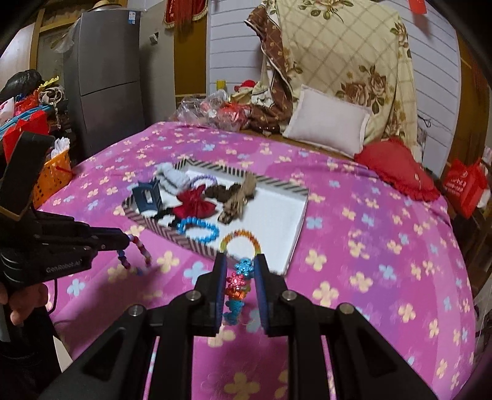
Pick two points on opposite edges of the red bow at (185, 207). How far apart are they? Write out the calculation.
Actual size ≈ 6.8 cm
Edge pixels: (173, 212), (206, 200)
Size in the image = √((206 - 173)² + (212 - 200)²) = 35 px
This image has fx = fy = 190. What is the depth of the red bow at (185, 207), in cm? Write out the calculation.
Distance from the camera = focal length × actual size / size in the image = 190 × 6.8 / 35 = 36.9 cm
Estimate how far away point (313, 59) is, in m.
0.70
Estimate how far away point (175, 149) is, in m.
0.64
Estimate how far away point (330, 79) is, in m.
0.74
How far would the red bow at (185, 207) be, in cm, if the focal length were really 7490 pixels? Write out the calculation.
Distance from the camera = focal length × actual size / size in the image = 7490 × 6.8 / 35 = 1455.2 cm
